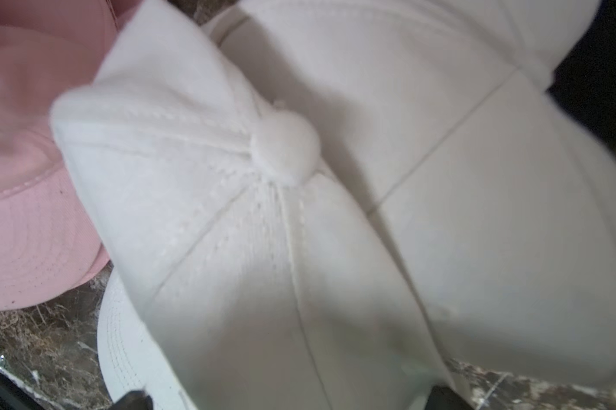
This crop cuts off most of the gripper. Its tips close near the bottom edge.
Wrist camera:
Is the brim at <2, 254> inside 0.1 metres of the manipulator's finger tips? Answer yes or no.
no
